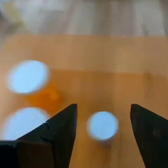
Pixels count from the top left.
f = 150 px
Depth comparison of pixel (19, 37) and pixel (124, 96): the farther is pixel (19, 37).
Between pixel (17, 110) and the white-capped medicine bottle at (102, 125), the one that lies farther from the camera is pixel (17, 110).
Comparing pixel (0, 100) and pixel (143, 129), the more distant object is pixel (0, 100).
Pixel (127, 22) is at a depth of 31cm.
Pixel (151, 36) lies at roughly 28cm from the camera.
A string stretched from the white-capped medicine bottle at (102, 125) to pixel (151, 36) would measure 22cm.
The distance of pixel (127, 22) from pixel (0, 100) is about 28cm.
